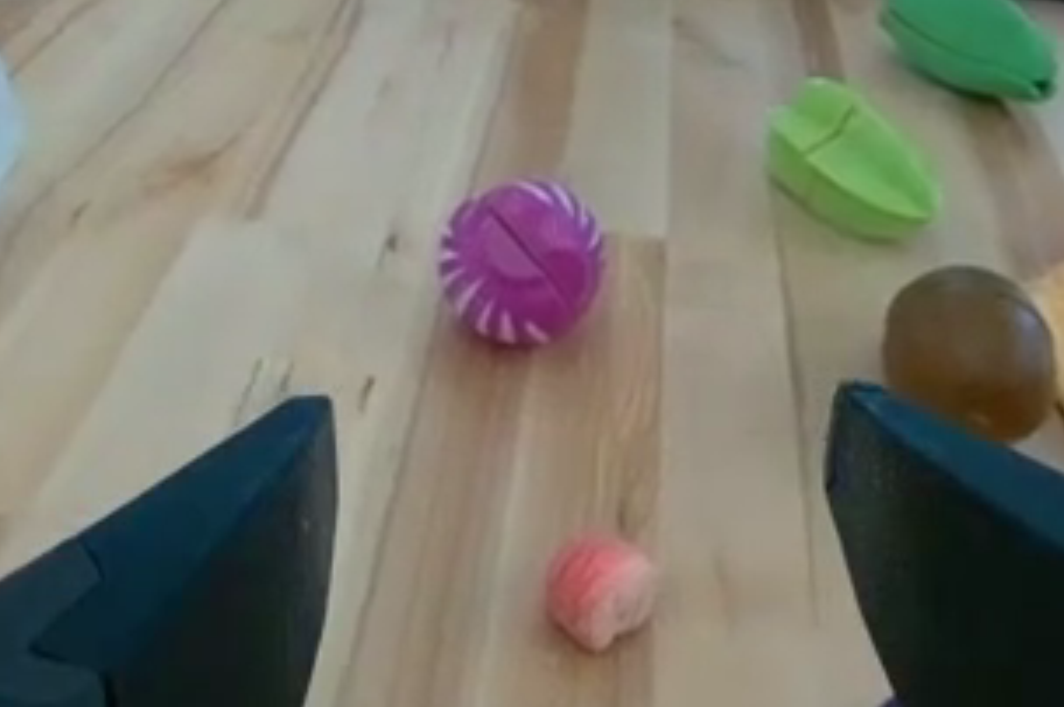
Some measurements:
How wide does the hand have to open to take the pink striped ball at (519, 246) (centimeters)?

5.4

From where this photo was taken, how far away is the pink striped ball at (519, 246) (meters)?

0.365

